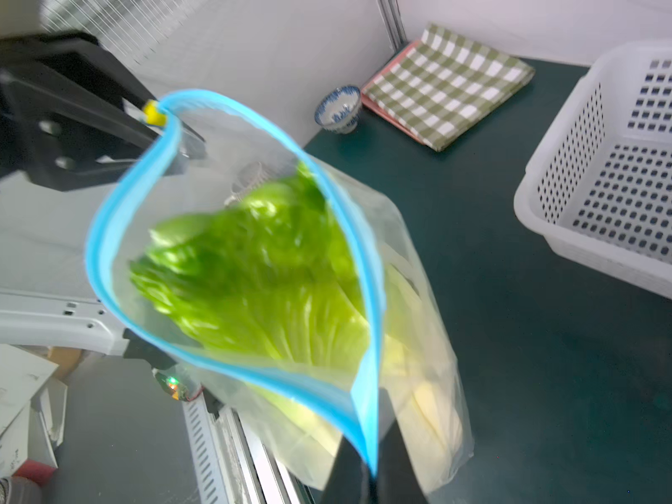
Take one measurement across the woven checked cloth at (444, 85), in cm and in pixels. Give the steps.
Physical size: about 23.4 cm
Opposite edges: (403, 126), (486, 46)
Size in the image = sqrt((486 - 403)^2 + (126 - 46)^2) = 115 px
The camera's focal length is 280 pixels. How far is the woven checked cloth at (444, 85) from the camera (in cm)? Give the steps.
Depth = focal length * physical size / size in the image = 280 * 23.4 / 115 = 57.0 cm
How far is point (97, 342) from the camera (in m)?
0.361
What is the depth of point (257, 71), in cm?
63.1
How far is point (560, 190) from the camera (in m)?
0.350
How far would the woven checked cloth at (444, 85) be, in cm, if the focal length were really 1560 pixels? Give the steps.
Depth = focal length * physical size / size in the image = 1560 * 23.4 / 115 = 317.4 cm
